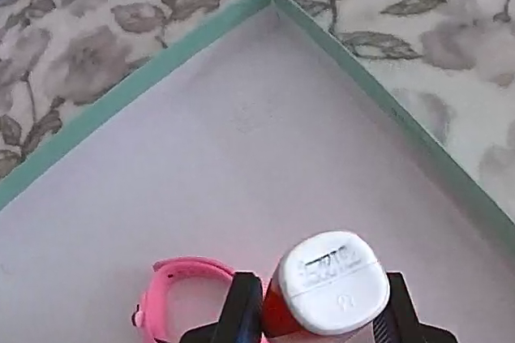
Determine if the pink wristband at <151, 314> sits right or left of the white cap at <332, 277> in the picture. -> left
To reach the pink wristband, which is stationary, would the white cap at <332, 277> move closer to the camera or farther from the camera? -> farther
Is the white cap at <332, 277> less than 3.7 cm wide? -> Yes
